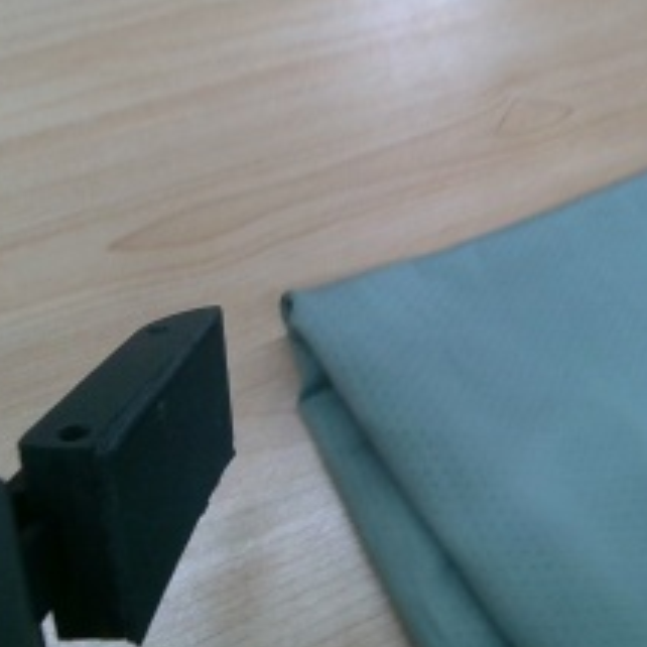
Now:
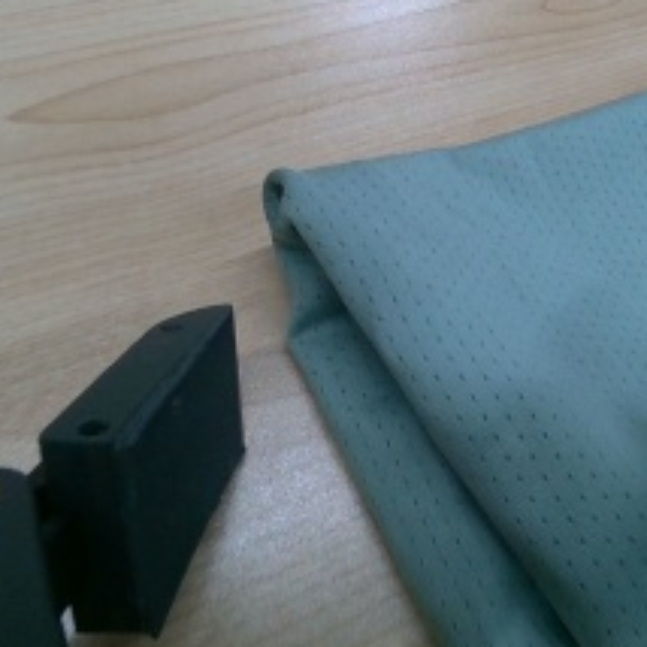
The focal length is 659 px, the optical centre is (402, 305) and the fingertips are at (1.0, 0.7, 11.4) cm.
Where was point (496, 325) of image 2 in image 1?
[438, 397]
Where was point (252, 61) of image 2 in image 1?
[274, 193]
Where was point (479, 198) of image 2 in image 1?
[434, 297]
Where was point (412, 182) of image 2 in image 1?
[383, 291]
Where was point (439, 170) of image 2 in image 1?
[405, 278]
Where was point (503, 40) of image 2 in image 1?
[463, 162]
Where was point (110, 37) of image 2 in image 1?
[174, 181]
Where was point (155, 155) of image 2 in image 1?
[207, 270]
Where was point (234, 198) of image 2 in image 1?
[261, 300]
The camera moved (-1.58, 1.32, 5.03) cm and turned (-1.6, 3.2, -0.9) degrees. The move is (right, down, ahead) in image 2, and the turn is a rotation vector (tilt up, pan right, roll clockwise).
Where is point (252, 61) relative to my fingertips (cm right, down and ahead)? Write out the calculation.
Same point in image 1: (274, 193)
Lens distortion: small
With the camera's turn undone = (274, 193) rotated by (1.6, -3.2, 0.9) degrees = (237, 170)
Disparity in y = 170 - 61 = 109 px
Pixels from centre = 170 - 305 = -135 px
Depth = (focal length * move down - pixels from centre * move ahead) / disparity = (659 * 1.32 - (-135) * 5.03) / 109 = (869.88 - (-679.05)) / 109 = 1548.93 / 109 = 14.2 cm
Right of the camera = (x - centre x) * depth / focal length = (252 - 402) * 14.2 / 659 = -3.2 cm
Down from the camera = (y - centre y) * depth / focal length = (61 - 305) * 14.2 / 659 = -5.3 cm
From the fingertips = (right, down, depth) - fingertips = (-3.2, -5.3, 14.2) - (1.0, 0.7, 11.4) = (-4.2, -6.0, 2.8) cm
Between the fingers? no
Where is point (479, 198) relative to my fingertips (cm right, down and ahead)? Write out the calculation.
Same point in image 1: (434, 297)
Lens distortion: small
With the camera's turn undone = (434, 297) rotated by (1.6, -3.2, 0.9) degrees = (397, 279)
Disparity in x = 397 - 479 = -82 px
Pixels from centre = 397 - 402 = -5 px
Depth = (focal length * move right - pixels from centre * move ahead) / disparity = (659 * (-1.58) - (-5) * 5.03) / (-82) = (-1041.22 - (-25.15)) / (-82) = -1016.07 / (-82) = 12.4 cm
Right of the camera = (x - centre x) * depth / focal length = (479 - 402) * 12.4 / 659 = 1.4 cm
Down from the camera = (y - centre y) * depth / focal length = (198 - 305) * 12.4 / 659 = -2.0 cm
From the fingertips = (right, down, depth) - fingertips = (1.4, -2.0, 12.4) - (1.0, 0.7, 11.4) = (0.4, -2.7, 1.0) cm
Between the fingers? no
